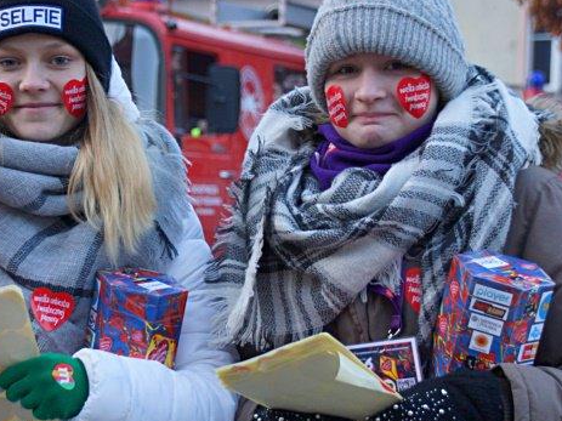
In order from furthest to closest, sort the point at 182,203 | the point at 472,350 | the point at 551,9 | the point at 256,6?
the point at 256,6 → the point at 551,9 → the point at 182,203 → the point at 472,350

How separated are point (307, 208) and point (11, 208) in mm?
598

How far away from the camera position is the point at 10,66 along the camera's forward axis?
2.42 meters

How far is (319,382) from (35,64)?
978mm

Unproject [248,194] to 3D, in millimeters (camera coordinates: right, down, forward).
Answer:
(-66, -32, 2381)

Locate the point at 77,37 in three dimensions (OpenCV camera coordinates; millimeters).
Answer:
(-425, -362, 2438)

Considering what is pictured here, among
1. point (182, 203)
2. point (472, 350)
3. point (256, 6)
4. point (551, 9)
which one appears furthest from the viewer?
point (256, 6)

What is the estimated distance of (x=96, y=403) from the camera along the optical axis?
2074 millimetres

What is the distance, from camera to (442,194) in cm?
213

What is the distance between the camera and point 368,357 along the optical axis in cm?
213

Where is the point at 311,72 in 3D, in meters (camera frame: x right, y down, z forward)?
(0.06, -0.28, 2.40)

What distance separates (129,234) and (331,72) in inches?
20.5

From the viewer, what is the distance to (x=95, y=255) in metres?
2.30

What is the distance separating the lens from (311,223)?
86.9 inches

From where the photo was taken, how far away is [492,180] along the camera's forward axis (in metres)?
2.16

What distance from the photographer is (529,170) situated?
2234mm

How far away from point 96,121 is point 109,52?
23 cm

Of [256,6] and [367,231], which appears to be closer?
[367,231]

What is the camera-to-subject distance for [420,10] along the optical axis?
7.55 ft

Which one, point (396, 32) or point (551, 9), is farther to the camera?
point (551, 9)

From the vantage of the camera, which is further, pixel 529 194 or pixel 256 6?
pixel 256 6

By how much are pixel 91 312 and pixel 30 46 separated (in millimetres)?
579

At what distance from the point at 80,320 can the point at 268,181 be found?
0.46 meters
